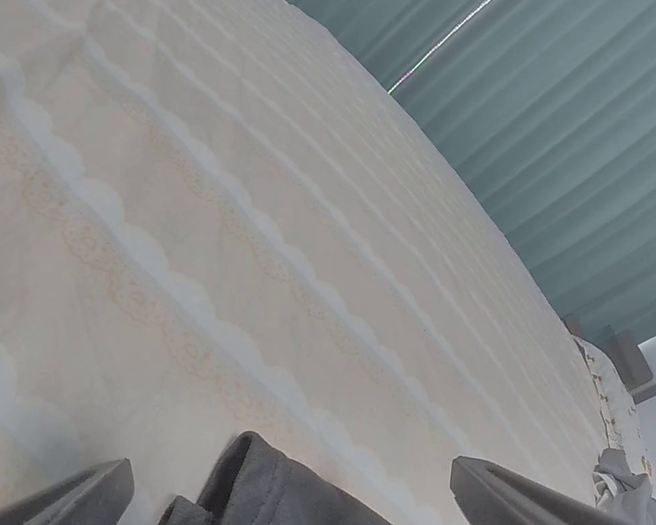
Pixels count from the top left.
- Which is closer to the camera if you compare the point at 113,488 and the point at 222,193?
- The point at 113,488.
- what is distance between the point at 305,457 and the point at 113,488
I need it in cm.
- Approximately 8.3 centimeters.
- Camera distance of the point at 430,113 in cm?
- Approximately 131.8 centimeters.
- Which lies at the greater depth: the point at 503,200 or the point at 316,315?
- The point at 503,200.
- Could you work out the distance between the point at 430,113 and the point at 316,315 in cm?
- Approximately 134.3 centimeters.
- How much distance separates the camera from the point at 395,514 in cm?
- Approximately 15.1 centimeters.
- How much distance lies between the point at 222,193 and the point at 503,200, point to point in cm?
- Approximately 143.4 centimeters.
